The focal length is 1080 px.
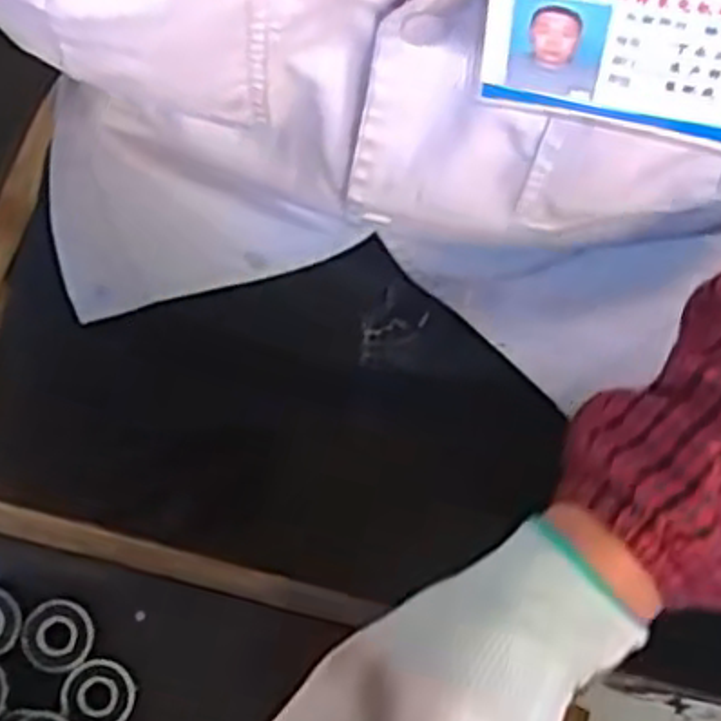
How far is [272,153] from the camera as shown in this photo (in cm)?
42.6

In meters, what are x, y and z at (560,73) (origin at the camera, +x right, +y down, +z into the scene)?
(0.057, -0.082, 0.307)

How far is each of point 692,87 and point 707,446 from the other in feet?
0.432

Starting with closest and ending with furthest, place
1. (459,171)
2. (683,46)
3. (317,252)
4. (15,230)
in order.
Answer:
1. (683,46)
2. (459,171)
3. (317,252)
4. (15,230)

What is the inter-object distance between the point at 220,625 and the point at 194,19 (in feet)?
1.112

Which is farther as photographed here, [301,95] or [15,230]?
[15,230]

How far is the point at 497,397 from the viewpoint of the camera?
23.37 inches

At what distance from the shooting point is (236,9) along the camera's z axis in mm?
306

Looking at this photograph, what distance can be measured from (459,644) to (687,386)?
0.125m

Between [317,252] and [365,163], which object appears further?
[317,252]

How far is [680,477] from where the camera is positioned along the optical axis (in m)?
0.369

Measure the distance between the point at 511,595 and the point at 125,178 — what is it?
0.303 meters

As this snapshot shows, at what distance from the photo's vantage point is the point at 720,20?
0.913ft

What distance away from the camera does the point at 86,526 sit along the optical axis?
1.567ft

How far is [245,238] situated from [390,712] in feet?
0.876

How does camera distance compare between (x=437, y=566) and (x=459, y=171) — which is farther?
(x=437, y=566)

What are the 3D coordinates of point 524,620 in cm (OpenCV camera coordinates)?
(5.7, 9.1, 37.3)

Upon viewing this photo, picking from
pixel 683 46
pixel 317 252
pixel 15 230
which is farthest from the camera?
pixel 15 230

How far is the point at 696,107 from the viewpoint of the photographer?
30.3 centimetres

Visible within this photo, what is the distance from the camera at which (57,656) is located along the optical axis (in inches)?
18.91

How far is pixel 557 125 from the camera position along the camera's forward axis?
1.125 ft

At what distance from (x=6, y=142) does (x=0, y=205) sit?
0.217ft

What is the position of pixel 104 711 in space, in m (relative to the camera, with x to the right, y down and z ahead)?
(-0.111, 0.153, 0.474)
